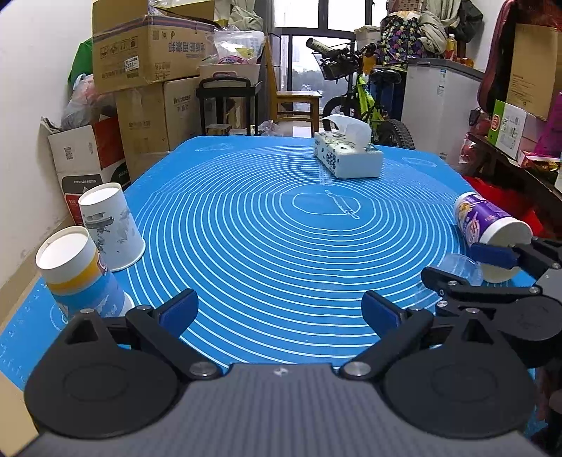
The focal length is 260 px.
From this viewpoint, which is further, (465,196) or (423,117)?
(423,117)

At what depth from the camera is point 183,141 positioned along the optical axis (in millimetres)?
875

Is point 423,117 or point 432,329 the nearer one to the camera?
point 432,329

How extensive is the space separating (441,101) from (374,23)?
1987mm

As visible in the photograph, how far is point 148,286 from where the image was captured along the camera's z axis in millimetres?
228

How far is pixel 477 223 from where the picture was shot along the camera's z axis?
244 mm

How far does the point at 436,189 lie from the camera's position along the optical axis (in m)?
0.424

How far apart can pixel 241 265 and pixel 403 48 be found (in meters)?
2.109

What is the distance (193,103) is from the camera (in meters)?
0.859

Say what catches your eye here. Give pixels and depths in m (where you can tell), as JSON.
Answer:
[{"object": "tissue box", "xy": [346, 158], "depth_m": 0.414}, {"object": "cup", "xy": [460, 269]}]

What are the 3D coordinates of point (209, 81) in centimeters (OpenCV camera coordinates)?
(-24.1, -49.3, 74.8)

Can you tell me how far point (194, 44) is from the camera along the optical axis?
758 mm

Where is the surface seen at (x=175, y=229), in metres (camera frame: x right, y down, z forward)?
(-0.132, -0.001, 0.307)

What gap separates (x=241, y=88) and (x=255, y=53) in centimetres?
16.2

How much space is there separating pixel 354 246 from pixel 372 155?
0.685 ft

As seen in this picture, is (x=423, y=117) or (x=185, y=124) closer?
(x=185, y=124)

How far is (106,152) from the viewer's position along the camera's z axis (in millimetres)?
814

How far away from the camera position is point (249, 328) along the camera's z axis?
0.651 ft
